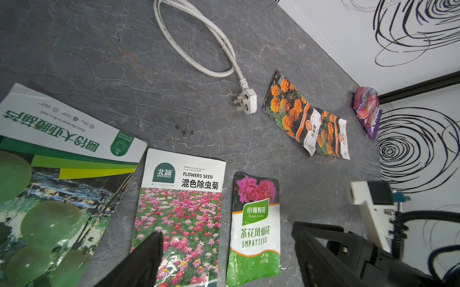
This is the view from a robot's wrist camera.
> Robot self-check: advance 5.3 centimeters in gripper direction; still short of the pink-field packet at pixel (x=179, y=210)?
yep
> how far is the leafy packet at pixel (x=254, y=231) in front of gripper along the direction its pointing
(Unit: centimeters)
around 10.8 centimeters
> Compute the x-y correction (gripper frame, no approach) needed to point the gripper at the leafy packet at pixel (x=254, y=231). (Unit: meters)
0.042 meters to the right, 0.143 meters down
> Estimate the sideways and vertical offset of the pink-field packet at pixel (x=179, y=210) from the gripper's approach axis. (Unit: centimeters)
6.1 centimeters to the left, 7.2 centimeters down
